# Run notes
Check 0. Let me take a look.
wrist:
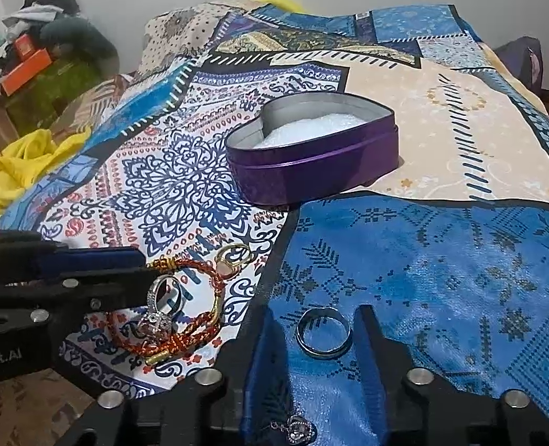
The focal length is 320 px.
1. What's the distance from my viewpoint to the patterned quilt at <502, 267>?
Looking through the camera, the patterned quilt at <502, 267> is about 10.7 cm away.
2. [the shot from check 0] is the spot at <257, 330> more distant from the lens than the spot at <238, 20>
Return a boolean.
False
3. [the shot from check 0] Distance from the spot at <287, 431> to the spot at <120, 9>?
Going straight from the spot at <120, 9> to the spot at <287, 431> covers 188.8 cm.
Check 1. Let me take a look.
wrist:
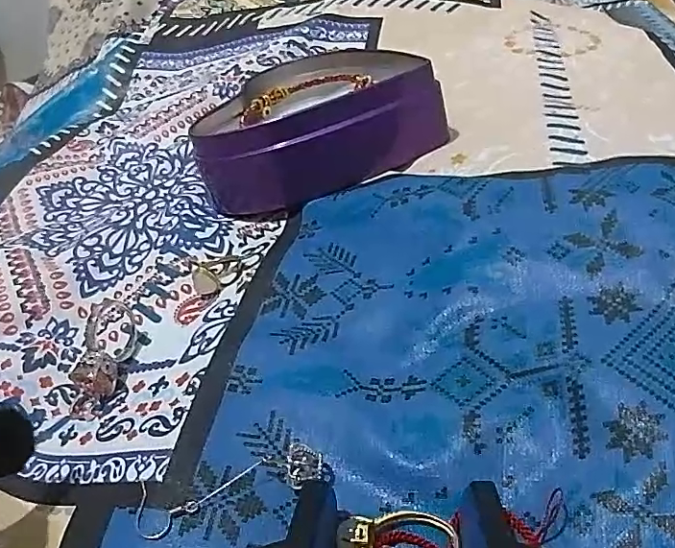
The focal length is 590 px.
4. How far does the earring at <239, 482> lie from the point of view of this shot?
The scene depth at the earring at <239, 482> is 13.1 cm.
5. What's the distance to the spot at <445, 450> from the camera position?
Looking through the camera, the spot at <445, 450> is about 12.5 cm away.
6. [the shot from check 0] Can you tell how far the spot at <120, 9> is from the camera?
The distance from the camera to the spot at <120, 9> comes out to 129.3 cm.
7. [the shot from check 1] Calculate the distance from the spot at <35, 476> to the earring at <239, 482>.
The estimated distance from the earring at <239, 482> to the spot at <35, 476> is 6.8 cm.
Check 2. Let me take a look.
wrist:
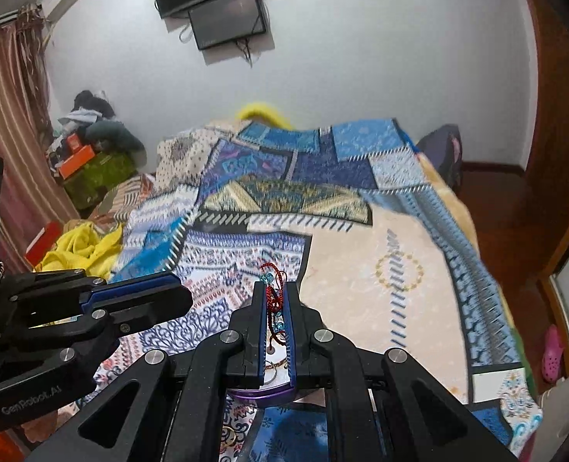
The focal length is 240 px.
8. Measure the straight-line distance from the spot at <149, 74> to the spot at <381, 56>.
The distance separating the spot at <149, 74> and the spot at <381, 56> is roughly 141.7 cm.
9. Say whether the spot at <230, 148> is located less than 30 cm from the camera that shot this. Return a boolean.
False
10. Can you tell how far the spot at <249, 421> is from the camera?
The spot at <249, 421> lies at roughly 14.5 cm from the camera.
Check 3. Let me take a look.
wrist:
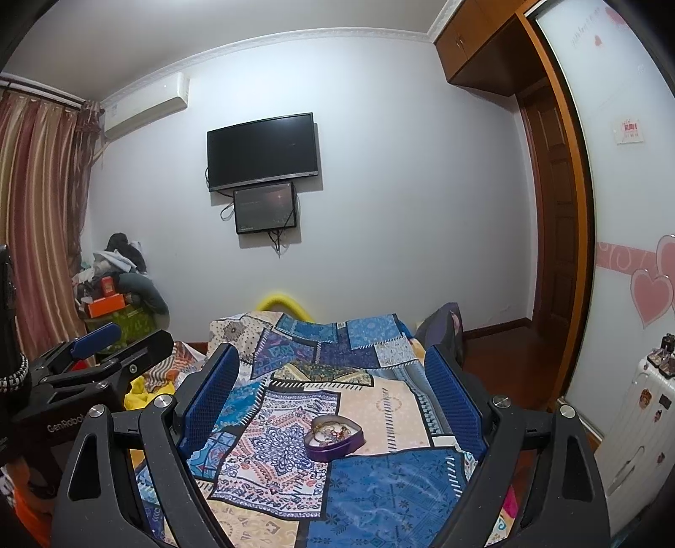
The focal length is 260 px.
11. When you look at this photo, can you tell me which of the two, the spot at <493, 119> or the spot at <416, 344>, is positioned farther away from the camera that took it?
Between the spot at <493, 119> and the spot at <416, 344>, the greater distance from the camera belongs to the spot at <493, 119>.
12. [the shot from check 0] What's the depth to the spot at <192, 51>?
The estimated depth of the spot at <192, 51> from the camera is 53.7 cm.
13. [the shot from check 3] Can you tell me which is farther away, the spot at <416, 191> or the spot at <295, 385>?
Out of the spot at <416, 191> and the spot at <295, 385>, the one further from the camera is the spot at <416, 191>.
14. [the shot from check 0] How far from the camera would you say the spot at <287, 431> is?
The range from the camera to the spot at <287, 431> is 9.4 cm.
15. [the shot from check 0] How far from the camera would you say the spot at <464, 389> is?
Looking through the camera, the spot at <464, 389> is about 8.6 cm away.
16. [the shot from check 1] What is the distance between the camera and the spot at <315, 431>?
Seen from the camera, the spot at <315, 431> lies at a depth of 13.9 cm.
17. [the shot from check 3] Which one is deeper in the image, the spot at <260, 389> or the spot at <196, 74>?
Checking the spot at <196, 74> against the spot at <260, 389>, the farther from the camera turns out to be the spot at <196, 74>.
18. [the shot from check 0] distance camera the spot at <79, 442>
The depth of the spot at <79, 442> is 5.1 cm.
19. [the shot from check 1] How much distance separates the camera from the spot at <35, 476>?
The distance between the lens and the spot at <35, 476> is 14.9 cm.
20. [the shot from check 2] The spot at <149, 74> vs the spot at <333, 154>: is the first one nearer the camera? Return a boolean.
False
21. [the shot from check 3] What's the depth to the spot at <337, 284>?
From the lens, the spot at <337, 284> is about 172.8 cm away.
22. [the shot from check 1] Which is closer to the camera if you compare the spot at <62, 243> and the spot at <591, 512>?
Looking at the spot at <62, 243> and the spot at <591, 512>, the camera sits closer to the spot at <591, 512>.
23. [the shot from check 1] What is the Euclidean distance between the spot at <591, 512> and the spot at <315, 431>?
The segment joining the spot at <591, 512> and the spot at <315, 431> has a length of 6.7 cm.
